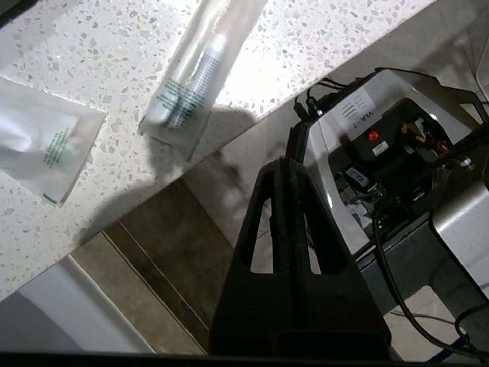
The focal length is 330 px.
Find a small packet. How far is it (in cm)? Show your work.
Pixel: (225, 18)
Endpoints: (174, 54), (225, 79)
Size in pixels = √((225 − 174)² + (79 − 54)²) = 57 px
Real size ≈ 3.3 cm
Depth = focal length × real size / size in pixels = 330 × 3.3 / 57 = 19.1 cm
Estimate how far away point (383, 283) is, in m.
0.263
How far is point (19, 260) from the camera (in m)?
0.226
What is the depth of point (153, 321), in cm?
52.6
